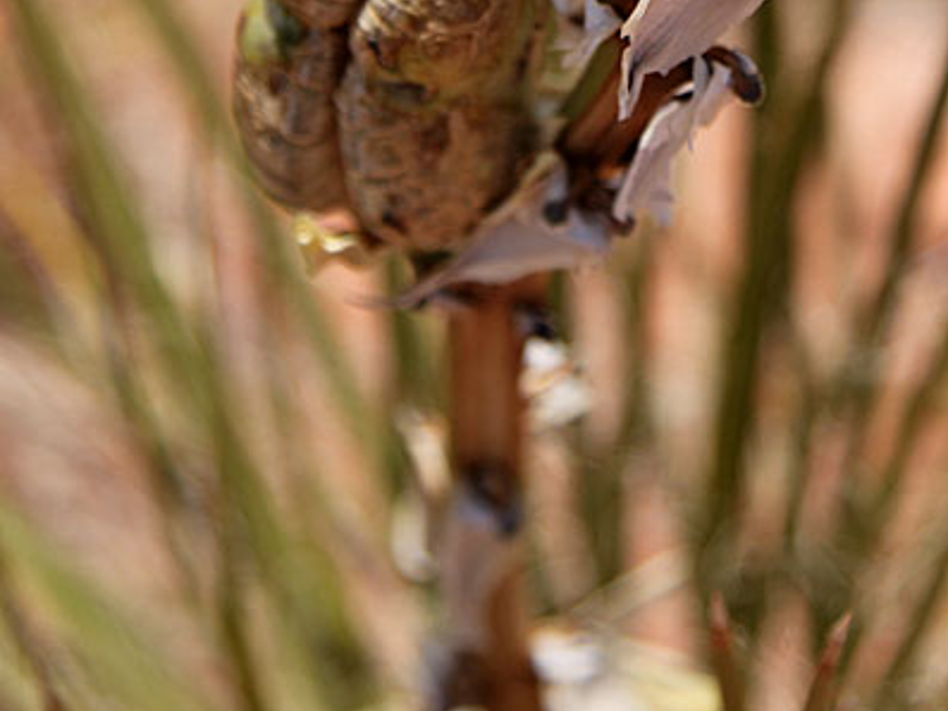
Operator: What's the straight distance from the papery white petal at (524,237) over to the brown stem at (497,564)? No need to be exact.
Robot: Roughly 5 cm
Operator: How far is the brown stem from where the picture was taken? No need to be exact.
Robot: Roughly 34 cm
